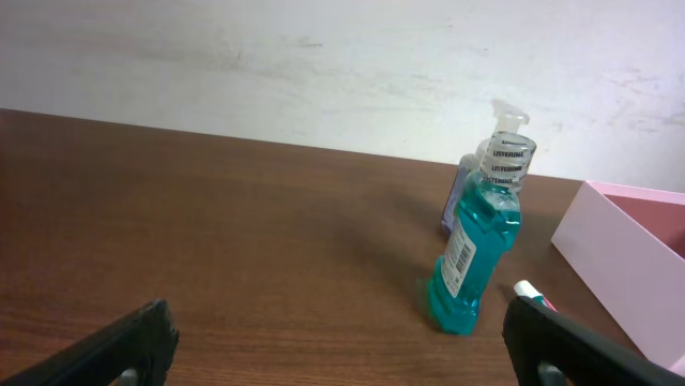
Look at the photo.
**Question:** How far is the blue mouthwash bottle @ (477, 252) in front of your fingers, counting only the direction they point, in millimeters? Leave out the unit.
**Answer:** 153

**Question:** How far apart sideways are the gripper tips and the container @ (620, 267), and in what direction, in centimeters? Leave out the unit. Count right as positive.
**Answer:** 28.6

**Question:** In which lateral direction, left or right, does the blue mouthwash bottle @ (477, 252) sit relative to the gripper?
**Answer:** right

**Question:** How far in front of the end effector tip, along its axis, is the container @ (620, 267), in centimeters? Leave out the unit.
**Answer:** 21.5

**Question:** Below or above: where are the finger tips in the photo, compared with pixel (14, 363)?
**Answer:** above

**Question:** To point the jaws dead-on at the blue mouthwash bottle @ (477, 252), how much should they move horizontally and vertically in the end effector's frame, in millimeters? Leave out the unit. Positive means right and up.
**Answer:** (105, -88)

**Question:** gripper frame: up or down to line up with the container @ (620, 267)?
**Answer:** down

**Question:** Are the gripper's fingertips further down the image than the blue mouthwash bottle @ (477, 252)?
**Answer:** yes

